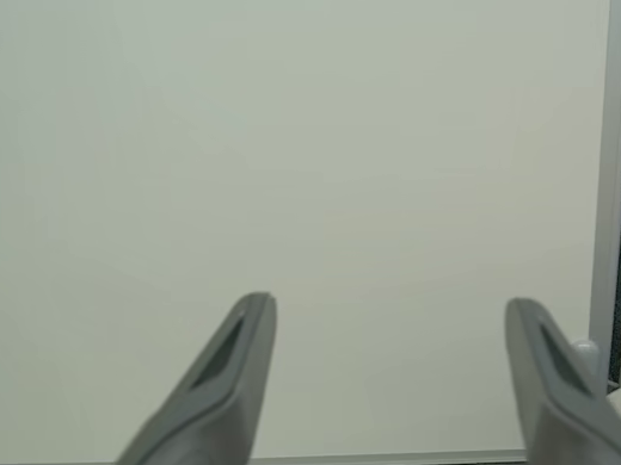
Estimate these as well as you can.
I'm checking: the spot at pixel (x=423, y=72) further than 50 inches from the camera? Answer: no
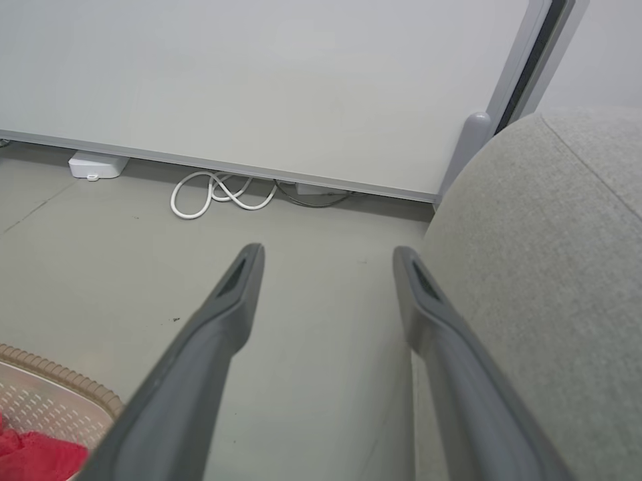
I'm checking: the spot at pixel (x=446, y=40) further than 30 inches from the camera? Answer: no
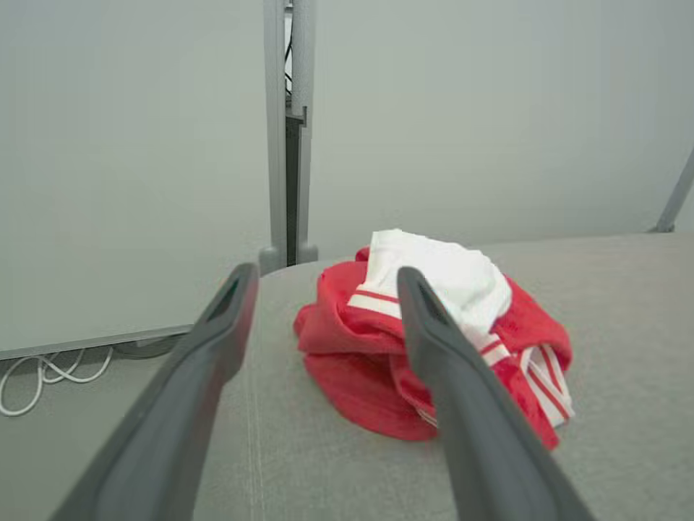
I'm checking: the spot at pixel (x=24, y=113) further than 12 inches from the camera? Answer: yes
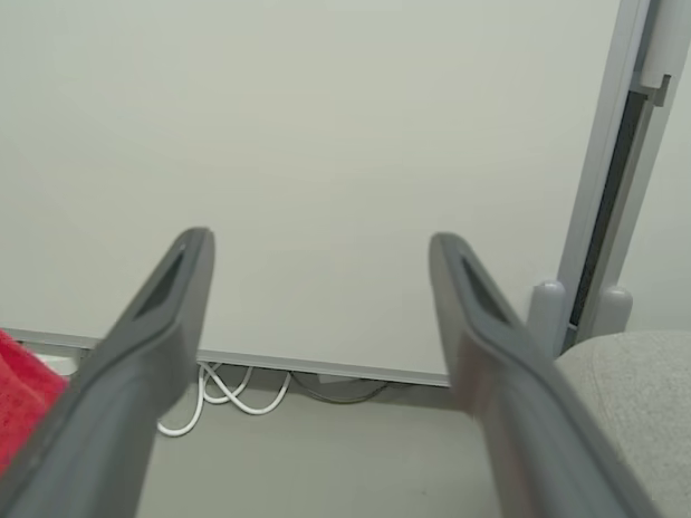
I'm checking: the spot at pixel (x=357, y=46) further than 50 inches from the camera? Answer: no
